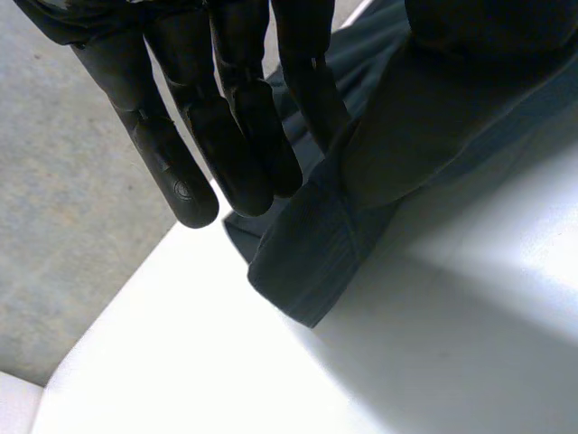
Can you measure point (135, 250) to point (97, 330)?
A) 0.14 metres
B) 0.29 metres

A

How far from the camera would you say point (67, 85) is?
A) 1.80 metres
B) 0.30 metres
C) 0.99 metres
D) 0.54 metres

D

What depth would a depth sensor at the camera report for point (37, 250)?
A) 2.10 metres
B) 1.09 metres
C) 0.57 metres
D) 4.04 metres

C

